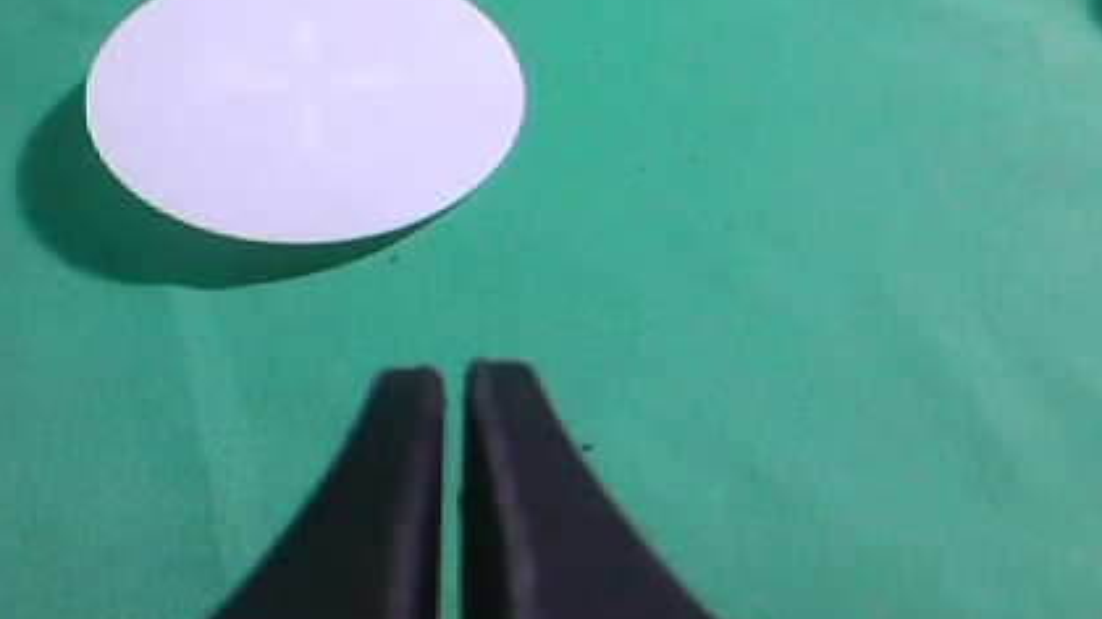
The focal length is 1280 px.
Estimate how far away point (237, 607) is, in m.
0.08
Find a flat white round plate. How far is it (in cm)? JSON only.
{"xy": [305, 98], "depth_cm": 28.9}
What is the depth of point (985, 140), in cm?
26.7
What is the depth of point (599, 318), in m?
0.24
